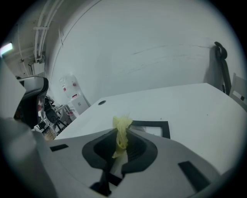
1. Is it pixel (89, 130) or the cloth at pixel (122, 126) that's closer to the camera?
The cloth at pixel (122, 126) is closest.
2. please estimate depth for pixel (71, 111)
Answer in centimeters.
142.6 cm.
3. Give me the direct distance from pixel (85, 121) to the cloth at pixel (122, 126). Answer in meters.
Somewhere around 0.264 m.
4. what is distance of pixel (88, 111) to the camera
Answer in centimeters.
Looks like 36.7 cm.
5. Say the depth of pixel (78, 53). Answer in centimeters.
Approximately 64.0 cm.
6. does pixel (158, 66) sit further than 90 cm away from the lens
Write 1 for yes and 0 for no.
0
